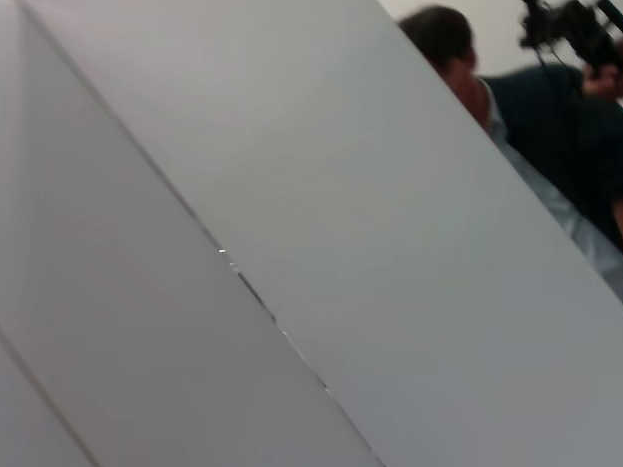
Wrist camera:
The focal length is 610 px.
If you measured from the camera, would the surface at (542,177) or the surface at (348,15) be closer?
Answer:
the surface at (348,15)
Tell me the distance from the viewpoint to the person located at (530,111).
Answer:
141.3 centimeters
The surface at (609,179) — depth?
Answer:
136.2 centimeters
